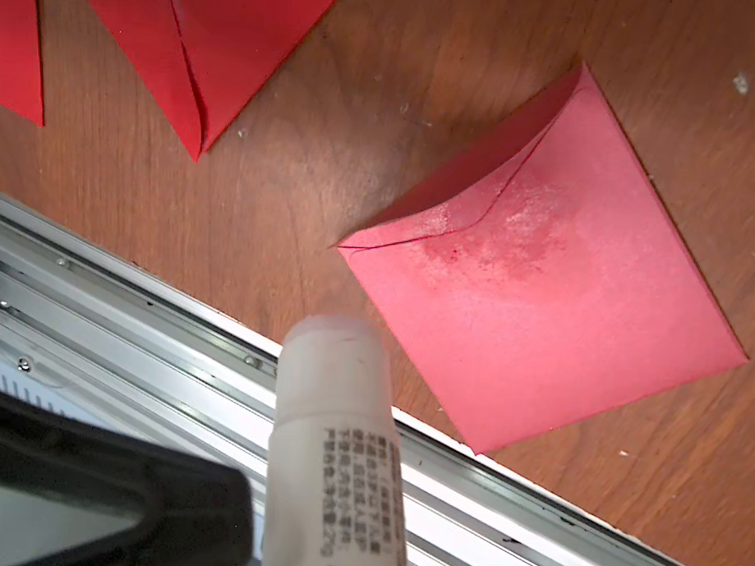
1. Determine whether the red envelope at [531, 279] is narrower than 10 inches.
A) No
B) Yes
B
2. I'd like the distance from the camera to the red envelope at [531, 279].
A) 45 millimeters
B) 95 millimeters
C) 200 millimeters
C
